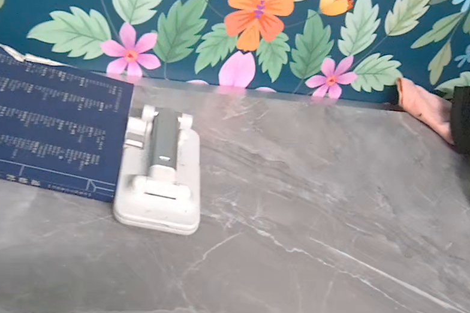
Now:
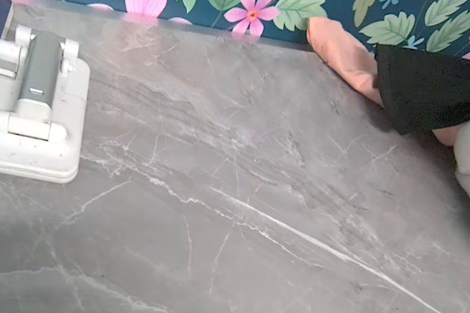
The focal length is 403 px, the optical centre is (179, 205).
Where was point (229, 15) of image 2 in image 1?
[310, 82]
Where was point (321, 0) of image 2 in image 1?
[397, 64]
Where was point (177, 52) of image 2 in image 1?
[268, 118]
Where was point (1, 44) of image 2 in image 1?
[132, 120]
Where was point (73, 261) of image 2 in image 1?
[201, 303]
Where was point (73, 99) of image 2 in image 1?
[190, 163]
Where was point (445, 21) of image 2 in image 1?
out of view
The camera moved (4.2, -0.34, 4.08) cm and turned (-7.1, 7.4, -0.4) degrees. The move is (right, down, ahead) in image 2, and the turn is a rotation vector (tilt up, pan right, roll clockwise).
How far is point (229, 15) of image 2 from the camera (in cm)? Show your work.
Match in image 1: (310, 82)
Lens distortion: small, but non-square pixels can throw off triangulation
Depth by eye ≈ 44.3 cm
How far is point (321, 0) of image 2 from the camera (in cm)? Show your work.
Match in image 1: (397, 64)
Lens distortion: small, but non-square pixels can throw off triangulation
Depth by eye ≈ 45.6 cm
